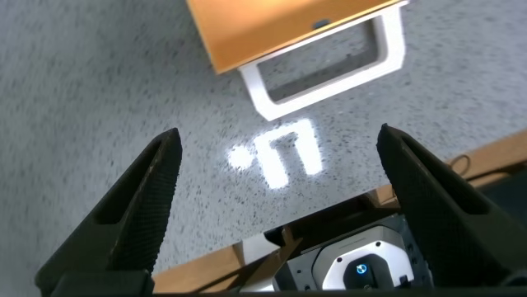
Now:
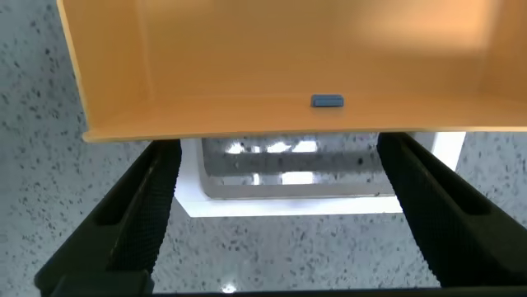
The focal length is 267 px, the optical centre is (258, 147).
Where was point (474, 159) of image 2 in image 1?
[416, 29]
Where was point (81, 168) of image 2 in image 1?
[182, 122]
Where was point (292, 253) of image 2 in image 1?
[330, 135]
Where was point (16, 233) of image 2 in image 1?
hidden
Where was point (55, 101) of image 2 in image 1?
[157, 82]
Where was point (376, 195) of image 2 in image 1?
[366, 70]
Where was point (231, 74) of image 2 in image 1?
[257, 26]
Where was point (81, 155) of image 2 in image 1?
[180, 113]
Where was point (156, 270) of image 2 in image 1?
[246, 181]
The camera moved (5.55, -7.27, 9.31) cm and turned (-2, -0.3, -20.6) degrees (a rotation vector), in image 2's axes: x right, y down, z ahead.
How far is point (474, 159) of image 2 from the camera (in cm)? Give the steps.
In image 1: (416, 29)
Lens distortion: small
With the camera's turn undone = (416, 29) rotated by (2, 0.3, 20.6) degrees = (453, 82)
Disparity in y = 82 - 159 = -77 px
Pixels from centre = 82 - 147 = -65 px
Depth = (focal length * move down - pixels from centre * move ahead) / disparity = (267 * (-7.27) - (-65) * 9.31) / (-77) = (-1941.09 - (-605.15)) / (-77) = -1335.94 / (-77) = 17.3 cm
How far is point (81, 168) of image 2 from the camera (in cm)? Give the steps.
In image 1: (182, 122)
Lens distortion: small
With the camera's turn undone = (182, 122) rotated by (2, 0.3, 20.6) degrees = (198, 88)
Disparity in x = 198 - 81 = 117 px
Pixels from centre = 198 - 258 = -60 px
Depth = (focal length * move right - pixels from centre * move ahead) / disparity = (267 * 5.55 - (-60) * 9.31) / 117 = (1481.85 - (-558.6)) / 117 = 2040.45 / 117 = 17.4 cm
